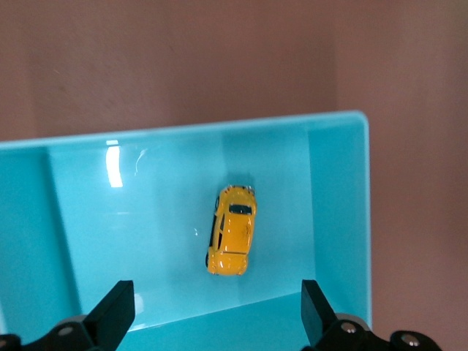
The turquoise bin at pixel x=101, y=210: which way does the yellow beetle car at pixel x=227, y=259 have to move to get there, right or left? left
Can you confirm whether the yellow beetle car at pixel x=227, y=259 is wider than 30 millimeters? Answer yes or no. yes
